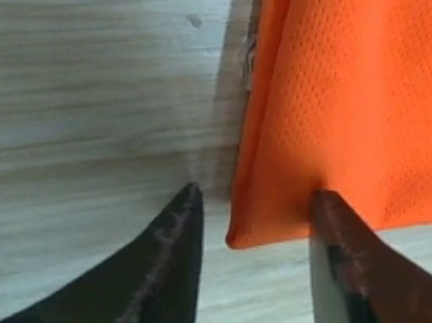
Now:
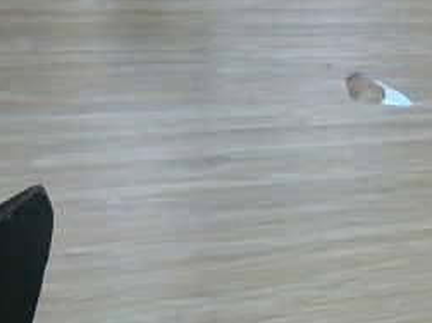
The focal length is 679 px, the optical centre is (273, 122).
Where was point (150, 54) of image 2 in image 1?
out of view
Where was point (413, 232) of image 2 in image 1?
hidden
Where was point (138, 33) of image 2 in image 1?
out of view
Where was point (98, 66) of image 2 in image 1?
out of view
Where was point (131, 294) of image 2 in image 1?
out of view
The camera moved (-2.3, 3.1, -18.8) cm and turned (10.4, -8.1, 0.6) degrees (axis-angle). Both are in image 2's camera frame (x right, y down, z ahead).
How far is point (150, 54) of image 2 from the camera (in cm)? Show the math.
In image 1: out of view, so can't triangulate
Estimated depth ≈ 29.6 cm
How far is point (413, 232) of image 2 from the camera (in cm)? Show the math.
In image 1: hidden, so can't triangulate
Estimated depth ≈ 36.6 cm
